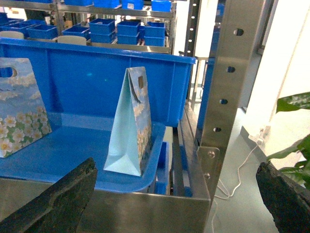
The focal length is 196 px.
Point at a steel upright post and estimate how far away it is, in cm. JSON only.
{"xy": [232, 87], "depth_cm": 28.8}
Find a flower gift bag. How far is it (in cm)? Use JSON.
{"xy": [21, 111], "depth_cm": 34.8}
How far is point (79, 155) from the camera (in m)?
0.350
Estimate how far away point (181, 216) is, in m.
0.226
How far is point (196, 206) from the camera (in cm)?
22.1
